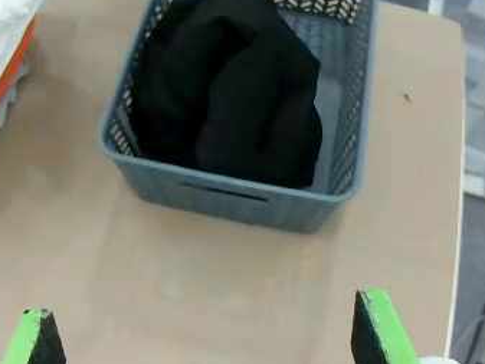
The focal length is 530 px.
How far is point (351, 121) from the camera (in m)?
0.487
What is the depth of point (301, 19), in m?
0.627
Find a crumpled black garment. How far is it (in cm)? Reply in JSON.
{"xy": [230, 94], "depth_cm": 41.8}
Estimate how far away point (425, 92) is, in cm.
59.2
